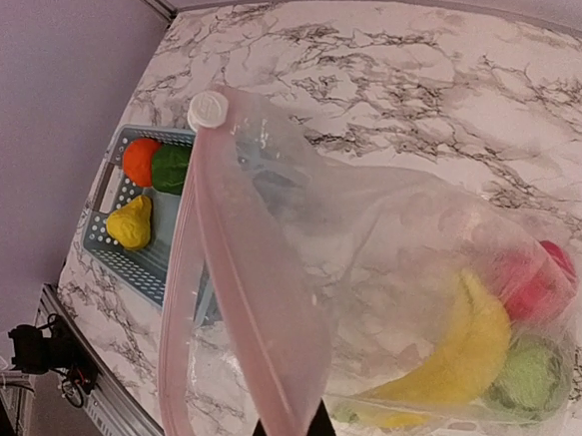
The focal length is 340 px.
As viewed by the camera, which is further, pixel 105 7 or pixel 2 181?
pixel 105 7

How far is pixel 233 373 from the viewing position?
1.291ft

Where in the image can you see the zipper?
[239,294]

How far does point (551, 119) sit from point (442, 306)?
0.23 meters

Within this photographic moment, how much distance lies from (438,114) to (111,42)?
0.70 meters

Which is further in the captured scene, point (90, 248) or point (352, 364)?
point (90, 248)

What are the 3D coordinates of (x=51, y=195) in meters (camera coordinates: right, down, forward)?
(-0.536, -0.050, 0.641)

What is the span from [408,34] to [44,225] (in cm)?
80.4

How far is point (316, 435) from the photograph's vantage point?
64mm

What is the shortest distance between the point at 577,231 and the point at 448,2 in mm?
334

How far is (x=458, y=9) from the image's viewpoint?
35.8 cm

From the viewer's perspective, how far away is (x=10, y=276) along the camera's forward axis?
23.67 inches

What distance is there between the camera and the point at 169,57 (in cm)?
62.0

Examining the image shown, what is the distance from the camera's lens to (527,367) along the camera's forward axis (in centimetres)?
22.8

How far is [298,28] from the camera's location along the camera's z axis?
0.47 m

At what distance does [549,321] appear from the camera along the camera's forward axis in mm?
236

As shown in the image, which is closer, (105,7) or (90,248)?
(90,248)

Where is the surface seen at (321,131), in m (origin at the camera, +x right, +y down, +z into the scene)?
(0.038, -0.106, 0.413)
